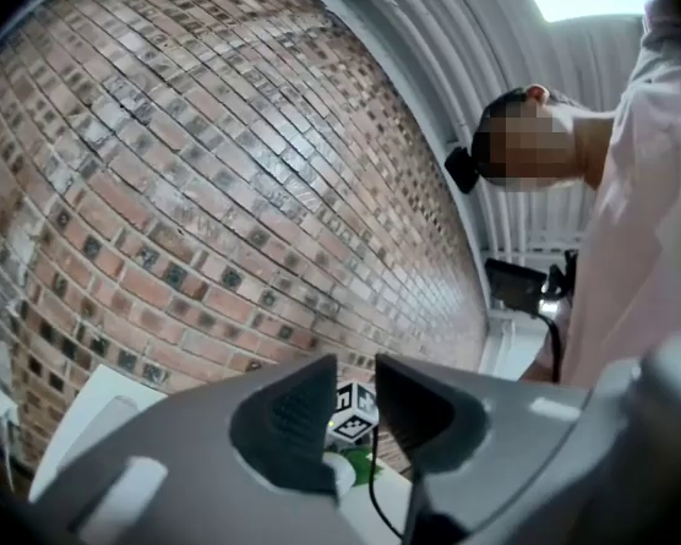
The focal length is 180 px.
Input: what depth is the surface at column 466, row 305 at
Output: 62 in
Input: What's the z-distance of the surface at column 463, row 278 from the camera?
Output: 57 in
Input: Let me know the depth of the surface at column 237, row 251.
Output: 16 in
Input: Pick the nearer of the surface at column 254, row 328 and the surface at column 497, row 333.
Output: the surface at column 254, row 328
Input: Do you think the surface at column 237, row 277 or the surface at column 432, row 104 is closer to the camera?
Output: the surface at column 237, row 277
